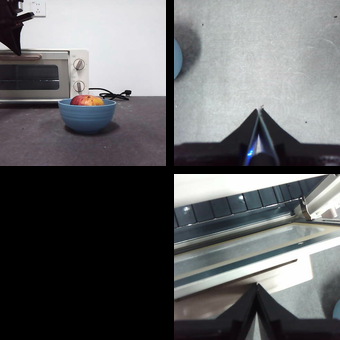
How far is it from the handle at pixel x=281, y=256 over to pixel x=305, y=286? about 230mm
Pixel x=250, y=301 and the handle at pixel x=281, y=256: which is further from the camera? the handle at pixel x=281, y=256
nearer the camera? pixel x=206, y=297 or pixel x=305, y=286 pixel x=206, y=297
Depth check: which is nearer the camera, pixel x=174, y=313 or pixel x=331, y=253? pixel x=174, y=313
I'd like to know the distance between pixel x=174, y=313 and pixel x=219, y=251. about 85mm
